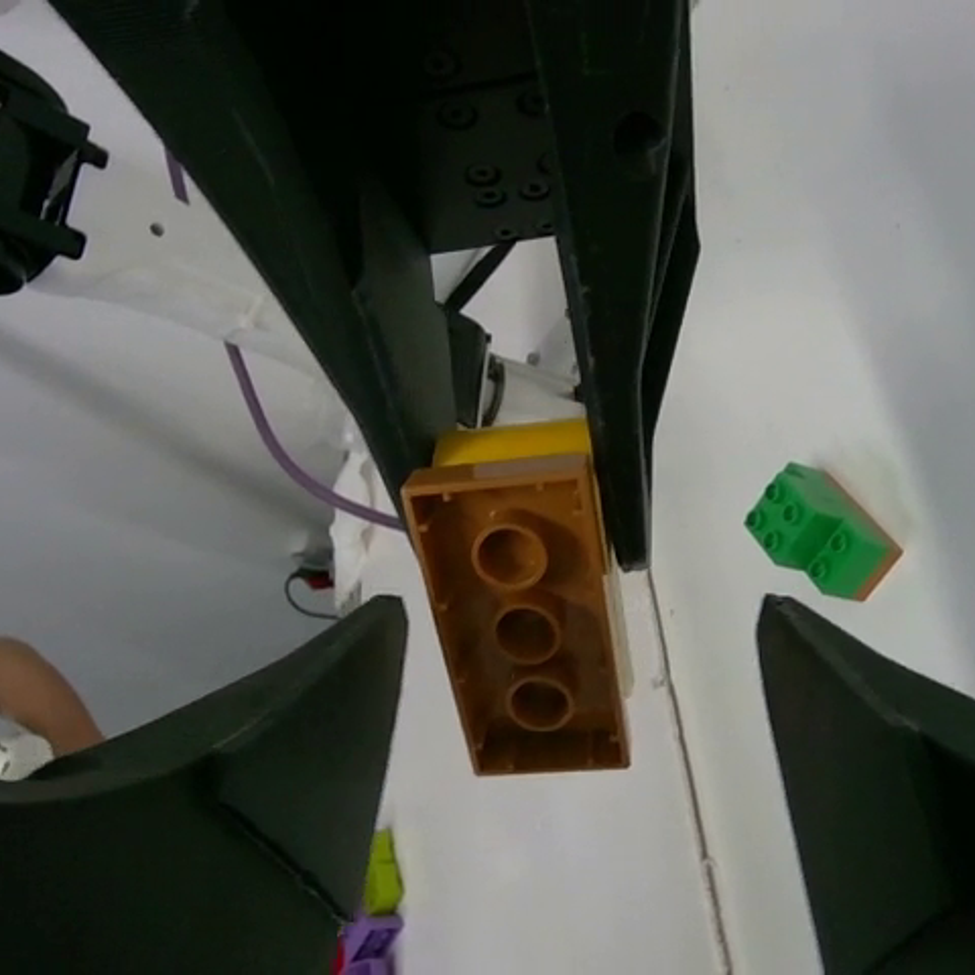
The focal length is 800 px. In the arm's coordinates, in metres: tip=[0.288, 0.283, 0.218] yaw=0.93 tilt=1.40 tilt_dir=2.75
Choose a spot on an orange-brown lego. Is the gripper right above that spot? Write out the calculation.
Orange-brown lego: pixel (506, 533)
Spot straight below the gripper: (580, 613)
Gap right in the picture ~ 0.006 m, ignoring height (the point only appears left of the landing spot because of the viewpoint)
Gap up in the picture ~ 0.011 m
Picture right, in the arm's axes = (cos(yaw), sin(yaw)) = (cos(0.93), sin(0.93)) = (0.598, 0.802)
Picture up, in the arm's axes = (-sin(yaw), cos(yaw)) = (-0.802, 0.598)
Move = gap right * picture right + gap up * picture up = 0.006 * (0.598, 0.802) + 0.011 * (-0.802, 0.598) = (-0.005, 0.011) m
Target = tip + move = (0.288, 0.283) + (-0.005, 0.011) = (0.283, 0.294) m
Distance to move = sqrt((-0.005)**2 + 0.011**2) = 0.012 m
Lined up (within 0.02 m)? 0.012 < 0.02, so yes
